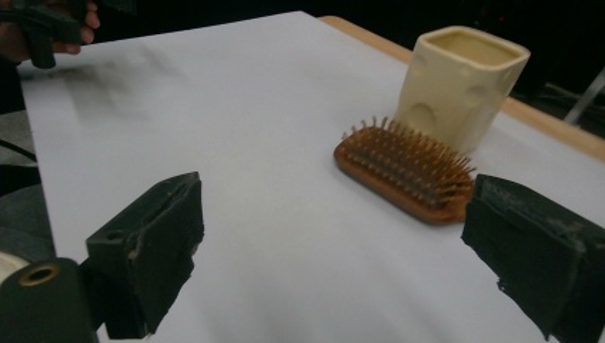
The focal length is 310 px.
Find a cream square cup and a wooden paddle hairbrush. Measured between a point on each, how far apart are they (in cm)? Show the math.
Cream square cup: pixel (467, 65), depth: about 25.5 cm
Wooden paddle hairbrush: pixel (401, 163), depth: about 27.8 cm
Gap in the image plane: about 9.4 cm
Depth gap = 27.8 - 25.5 = 2.3 cm
Total distance = sqrt(gap in the image plane^2 + depth gap^2) = sqrt(9.4^2 + 2.3^2) = 9.7 cm
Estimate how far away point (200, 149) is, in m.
0.322
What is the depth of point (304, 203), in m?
0.278
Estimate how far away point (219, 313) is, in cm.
20.4
